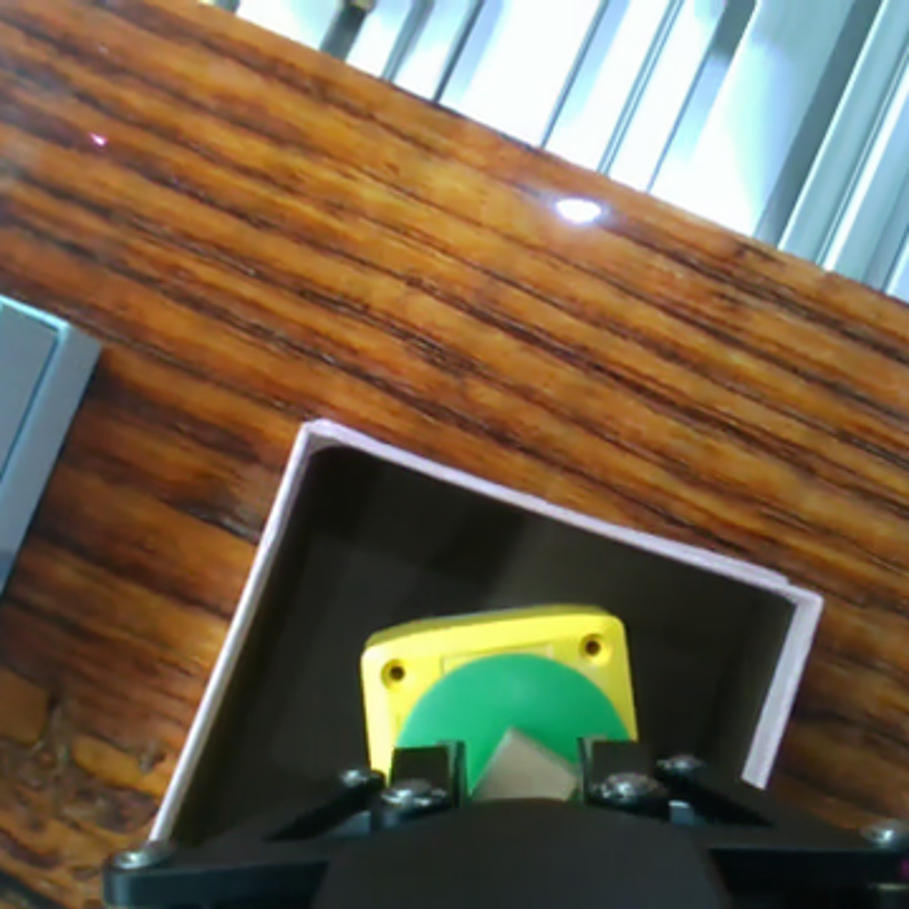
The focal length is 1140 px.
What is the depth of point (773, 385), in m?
0.376
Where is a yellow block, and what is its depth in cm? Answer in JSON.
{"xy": [417, 652], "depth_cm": 28.9}
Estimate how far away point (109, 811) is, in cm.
35.4
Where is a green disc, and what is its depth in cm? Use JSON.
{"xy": [508, 693], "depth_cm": 27.1}
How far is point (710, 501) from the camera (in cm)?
37.1
